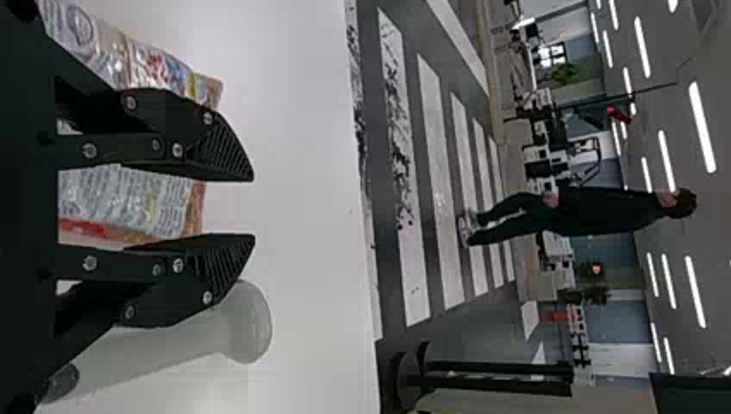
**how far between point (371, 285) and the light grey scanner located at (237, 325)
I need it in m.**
1.828 m

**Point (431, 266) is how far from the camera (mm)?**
2898 mm

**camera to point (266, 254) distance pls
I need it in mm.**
408 mm

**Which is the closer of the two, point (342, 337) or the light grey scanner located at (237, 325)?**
The light grey scanner located at (237, 325)

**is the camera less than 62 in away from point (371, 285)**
No

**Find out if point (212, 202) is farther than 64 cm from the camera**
No

